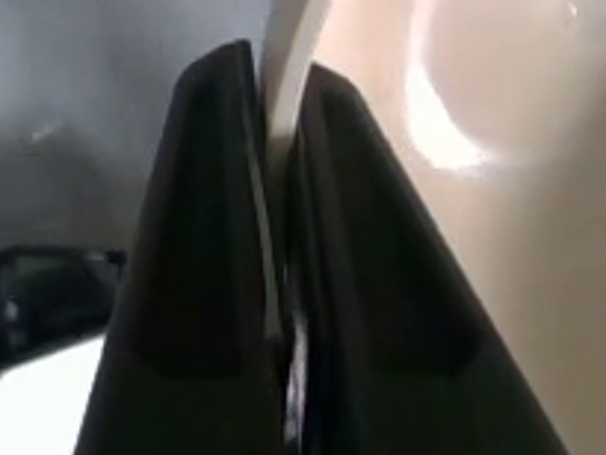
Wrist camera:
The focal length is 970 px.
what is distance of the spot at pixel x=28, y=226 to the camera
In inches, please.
~29.0 inches.
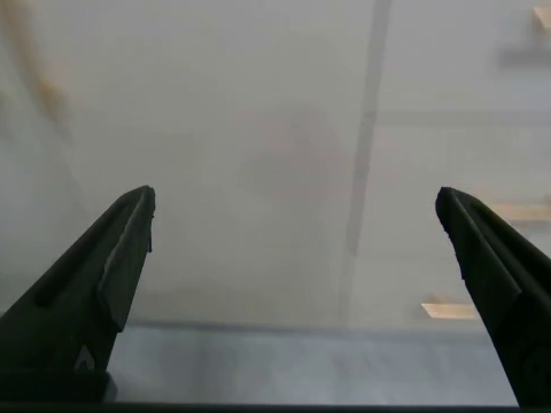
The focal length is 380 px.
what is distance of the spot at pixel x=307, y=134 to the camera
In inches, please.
~15.8 inches.
